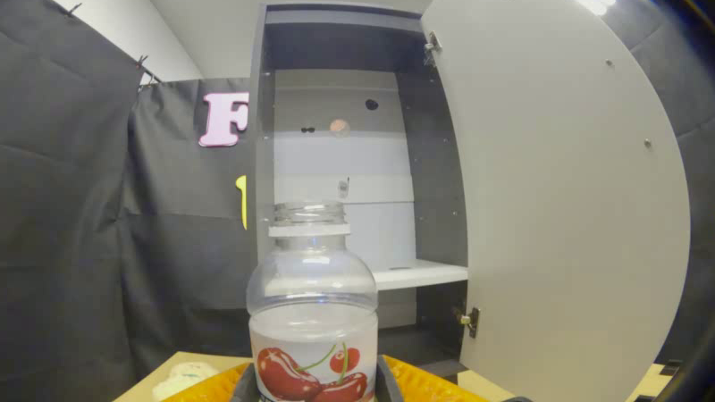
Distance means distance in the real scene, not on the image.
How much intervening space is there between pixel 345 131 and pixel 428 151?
24.0cm

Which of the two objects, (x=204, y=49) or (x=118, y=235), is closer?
(x=118, y=235)

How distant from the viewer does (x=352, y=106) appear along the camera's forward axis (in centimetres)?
78.1

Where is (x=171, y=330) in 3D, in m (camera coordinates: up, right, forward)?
(-0.615, -0.749, 0.884)

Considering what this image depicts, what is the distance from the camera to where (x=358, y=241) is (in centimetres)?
71.7

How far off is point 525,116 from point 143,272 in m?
1.312

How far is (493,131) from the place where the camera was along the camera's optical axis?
0.411 m

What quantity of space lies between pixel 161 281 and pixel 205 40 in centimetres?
305.8

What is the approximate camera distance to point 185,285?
0.962 metres

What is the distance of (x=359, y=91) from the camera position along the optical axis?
2.608 feet

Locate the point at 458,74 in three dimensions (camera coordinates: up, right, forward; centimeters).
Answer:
(27.0, 20.2, 47.5)

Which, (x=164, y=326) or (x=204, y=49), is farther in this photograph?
(x=204, y=49)

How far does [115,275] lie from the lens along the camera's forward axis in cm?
82.5

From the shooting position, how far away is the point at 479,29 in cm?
37.8

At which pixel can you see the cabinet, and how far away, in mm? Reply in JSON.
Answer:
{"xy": [352, 155], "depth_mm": 752}

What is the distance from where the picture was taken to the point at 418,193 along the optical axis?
2.318 feet

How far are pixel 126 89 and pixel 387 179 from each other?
1391 millimetres
